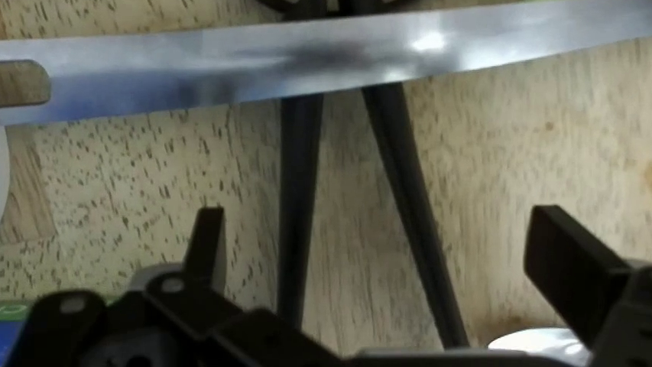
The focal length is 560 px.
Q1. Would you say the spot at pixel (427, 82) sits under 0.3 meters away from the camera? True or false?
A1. True.

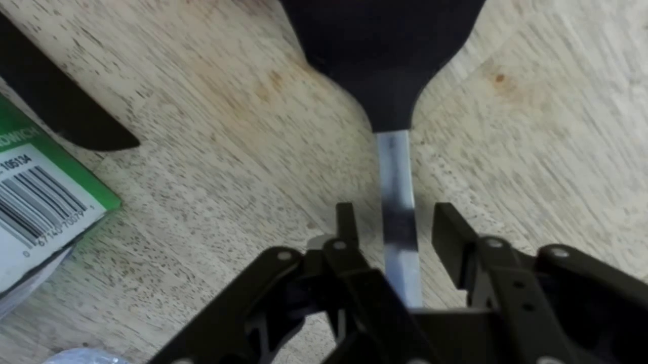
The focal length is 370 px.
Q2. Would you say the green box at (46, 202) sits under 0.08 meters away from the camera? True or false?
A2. False.

